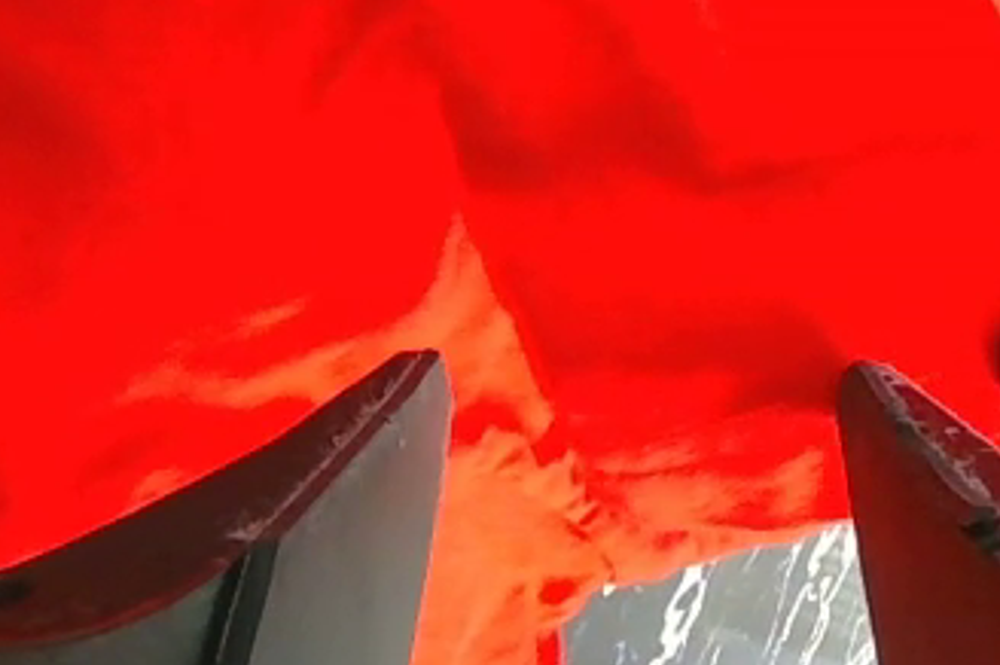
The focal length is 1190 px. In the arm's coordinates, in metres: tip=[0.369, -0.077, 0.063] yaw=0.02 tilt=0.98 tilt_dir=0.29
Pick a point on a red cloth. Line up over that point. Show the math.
Red cloth: pixel (196, 25)
Spot straight below the gripper: (364, 251)
Gap right in the image ≈ -0.017 m
Gap up in the image ≈ 0.042 m
Image right, in the arm's axes = (cos(yaw), sin(yaw)) = (cos(0.02), sin(0.02)) = (1.000, 0.020)
Image up, in the arm's axes = (-sin(yaw), cos(yaw)) = (-0.020, 1.000)
Move = gap right * image right + gap up * image up = -0.017 * (1.000, 0.020) + 0.042 * (-0.020, 1.000) = (-0.018, 0.042) m
Target = tip + move = (0.369, -0.077) + (-0.018, 0.042) = (0.351, -0.035) m
Distance to move = sqrt((-0.018)^2 + 0.042^2) = 0.046 m
Lined up to begin with (within 0.02 m)? 0.046 >= 0.02, so no
